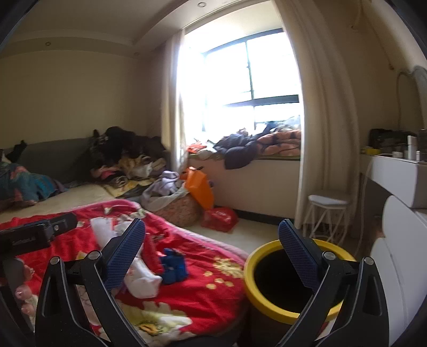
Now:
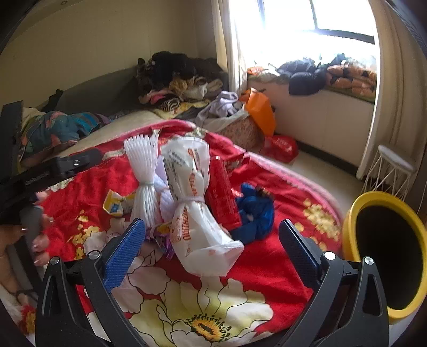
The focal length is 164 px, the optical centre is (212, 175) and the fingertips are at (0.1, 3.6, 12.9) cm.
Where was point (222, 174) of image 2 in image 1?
[150, 242]
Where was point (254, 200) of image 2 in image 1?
[171, 257]
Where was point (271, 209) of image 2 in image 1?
[183, 262]
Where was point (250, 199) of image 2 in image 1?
[169, 257]
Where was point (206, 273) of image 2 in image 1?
[143, 295]
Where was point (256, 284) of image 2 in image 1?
[178, 305]
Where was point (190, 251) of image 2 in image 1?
[133, 281]
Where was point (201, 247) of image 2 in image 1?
[138, 278]
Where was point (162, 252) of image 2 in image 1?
[118, 289]
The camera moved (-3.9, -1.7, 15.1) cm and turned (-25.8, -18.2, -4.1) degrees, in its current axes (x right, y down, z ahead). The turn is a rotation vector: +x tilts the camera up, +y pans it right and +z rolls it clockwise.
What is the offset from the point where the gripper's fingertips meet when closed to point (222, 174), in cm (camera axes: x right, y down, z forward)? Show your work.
Match in image 1: (150, 242)
Lens distortion: too large to triangulate
Depth: about 20.0 cm
Right of the camera = (x - centre x) * depth / focal length = (222 - 212) * 20.0 / 164 = 1.2 cm
Down from the camera = (y - centre y) * depth / focal length = (174 - 175) * 20.0 / 164 = -0.1 cm
From the fingertips = (right, down, depth) - fingertips = (1.2, -0.1, 20.0) - (0.1, 3.6, 12.9) = (1.1, -3.7, 7.1) cm
Between the fingers? no
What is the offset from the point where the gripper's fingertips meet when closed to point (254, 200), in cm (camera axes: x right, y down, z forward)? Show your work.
Match in image 1: (171, 257)
Lens distortion: too large to triangulate
Depth: about 21.3 cm
Right of the camera: about 5.6 cm
Down from the camera: about 3.4 cm
From the fingertips = (right, down, depth) - fingertips = (5.6, 3.4, 21.3) - (0.1, 3.6, 12.9) = (5.5, -0.2, 8.4) cm
Between the fingers? no
